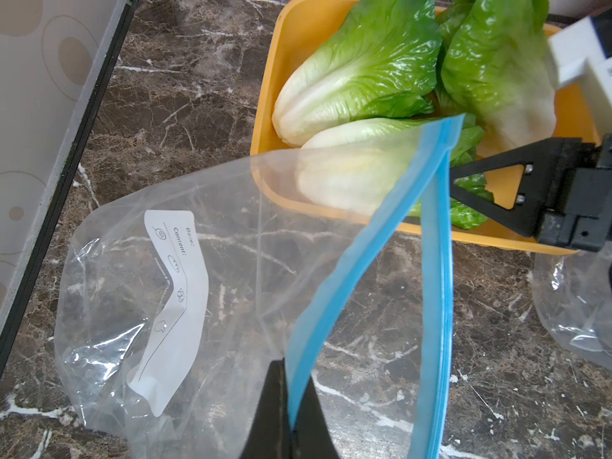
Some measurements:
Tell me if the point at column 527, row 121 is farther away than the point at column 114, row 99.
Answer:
No
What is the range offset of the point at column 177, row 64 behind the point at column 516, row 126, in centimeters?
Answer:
Approx. 6.4 centimeters
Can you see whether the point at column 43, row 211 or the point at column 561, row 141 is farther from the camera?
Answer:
The point at column 43, row 211
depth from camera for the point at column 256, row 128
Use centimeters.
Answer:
Approx. 26.1 centimeters
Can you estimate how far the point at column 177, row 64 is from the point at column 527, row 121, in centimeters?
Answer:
Approx. 43.1 centimeters
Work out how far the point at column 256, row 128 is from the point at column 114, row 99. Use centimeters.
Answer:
Approx. 23.5 centimeters
